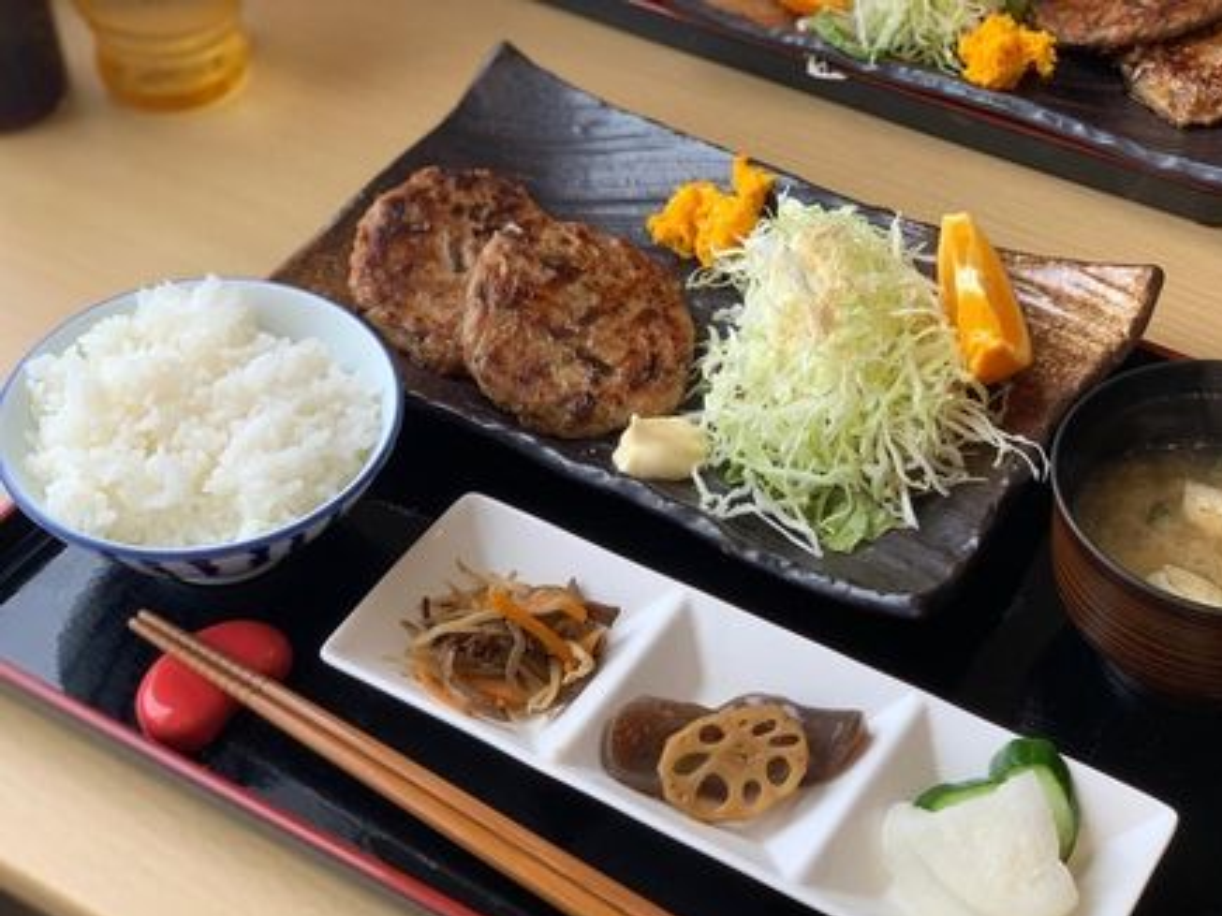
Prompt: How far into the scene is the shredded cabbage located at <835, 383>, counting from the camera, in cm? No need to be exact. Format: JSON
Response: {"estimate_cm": 79}

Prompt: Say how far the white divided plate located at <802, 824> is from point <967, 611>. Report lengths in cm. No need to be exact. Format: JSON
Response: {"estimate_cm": 11}

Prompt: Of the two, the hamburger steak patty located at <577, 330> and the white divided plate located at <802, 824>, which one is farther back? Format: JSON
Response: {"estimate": "hamburger steak patty"}

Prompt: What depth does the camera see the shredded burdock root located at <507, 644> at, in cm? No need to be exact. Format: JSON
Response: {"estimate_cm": 72}

